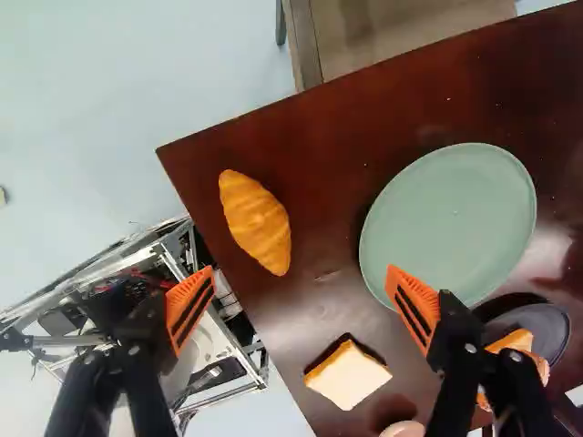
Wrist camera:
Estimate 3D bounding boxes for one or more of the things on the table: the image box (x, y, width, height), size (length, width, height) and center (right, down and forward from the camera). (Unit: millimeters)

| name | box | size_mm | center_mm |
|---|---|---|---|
| orange croissant | [219, 169, 73, 107] | [139, 64, 45] | [-37, 4, 267] |

